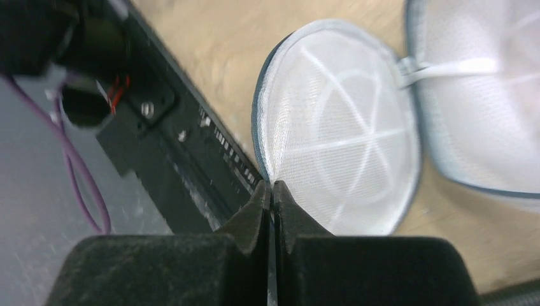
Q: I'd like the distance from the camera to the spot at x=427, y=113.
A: ~20.5 centimeters.
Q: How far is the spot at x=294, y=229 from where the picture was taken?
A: ~8.3 centimeters.
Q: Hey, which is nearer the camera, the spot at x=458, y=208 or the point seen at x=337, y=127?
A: The point seen at x=337, y=127.
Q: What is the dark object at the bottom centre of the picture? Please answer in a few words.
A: The black gripper
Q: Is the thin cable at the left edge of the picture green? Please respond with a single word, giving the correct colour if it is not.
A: Purple
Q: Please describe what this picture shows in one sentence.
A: A black gripper is positioned over a white, rounded item with a dark blue-grey edge on a tan surface, with a similar white item to the right and black equipment with a purple cable to the left.
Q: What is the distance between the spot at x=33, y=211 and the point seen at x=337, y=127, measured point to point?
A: ~41.6 centimeters.
